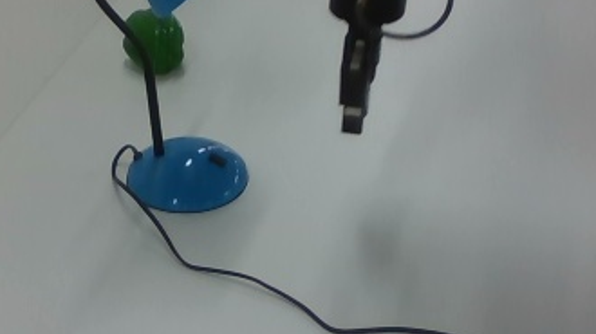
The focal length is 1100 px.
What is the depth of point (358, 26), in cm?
105.1
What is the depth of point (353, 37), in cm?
105.8
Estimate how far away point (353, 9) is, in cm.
104.5
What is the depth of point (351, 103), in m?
1.085
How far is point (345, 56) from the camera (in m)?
1.088
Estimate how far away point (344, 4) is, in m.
1.048
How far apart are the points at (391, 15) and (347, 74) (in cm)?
6.9
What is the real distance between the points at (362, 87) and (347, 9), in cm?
7.5
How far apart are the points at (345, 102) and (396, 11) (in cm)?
10.0
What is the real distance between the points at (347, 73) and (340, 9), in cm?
6.2
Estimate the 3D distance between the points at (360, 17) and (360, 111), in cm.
10.4
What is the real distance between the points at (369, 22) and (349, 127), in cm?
12.0
